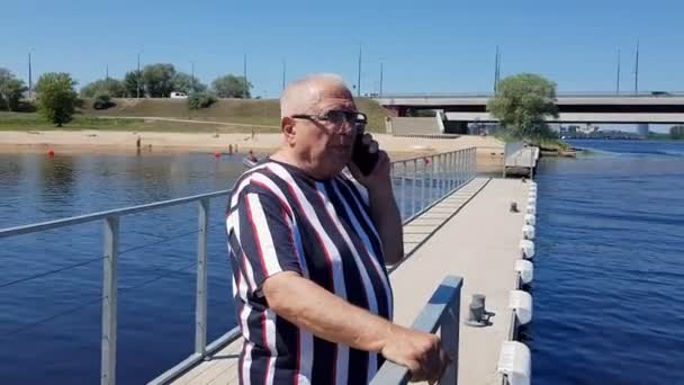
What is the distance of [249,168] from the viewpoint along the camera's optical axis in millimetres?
2289

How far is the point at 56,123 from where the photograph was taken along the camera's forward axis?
7881 cm

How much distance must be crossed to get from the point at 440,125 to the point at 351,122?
253 ft

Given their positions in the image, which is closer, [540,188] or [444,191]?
[444,191]

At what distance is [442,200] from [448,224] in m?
3.85

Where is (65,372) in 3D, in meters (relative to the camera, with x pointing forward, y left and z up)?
(6.34, 2.43, -1.58)

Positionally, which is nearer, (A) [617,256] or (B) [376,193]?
(B) [376,193]

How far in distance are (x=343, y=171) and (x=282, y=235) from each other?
2.13 feet

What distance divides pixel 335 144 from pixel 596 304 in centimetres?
825

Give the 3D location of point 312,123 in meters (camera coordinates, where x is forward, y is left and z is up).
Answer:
(2.00, 0.08, 0.19)

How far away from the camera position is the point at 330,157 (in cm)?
204

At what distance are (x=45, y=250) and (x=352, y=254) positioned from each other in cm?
971

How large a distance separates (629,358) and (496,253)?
2.38m

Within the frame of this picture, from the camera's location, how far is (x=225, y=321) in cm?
763

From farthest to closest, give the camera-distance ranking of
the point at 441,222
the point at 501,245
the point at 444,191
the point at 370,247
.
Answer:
the point at 444,191 → the point at 441,222 → the point at 501,245 → the point at 370,247

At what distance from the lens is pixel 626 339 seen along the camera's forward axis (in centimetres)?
798

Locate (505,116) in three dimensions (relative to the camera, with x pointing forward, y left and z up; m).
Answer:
(75.25, -17.07, 7.92)

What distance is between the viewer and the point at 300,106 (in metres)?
2.02

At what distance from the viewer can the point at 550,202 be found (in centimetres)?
2248

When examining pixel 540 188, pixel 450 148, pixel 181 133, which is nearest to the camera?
pixel 540 188

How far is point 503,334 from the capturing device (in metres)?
5.66

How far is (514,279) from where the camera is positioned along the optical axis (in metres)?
7.75

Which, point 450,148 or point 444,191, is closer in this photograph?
point 444,191
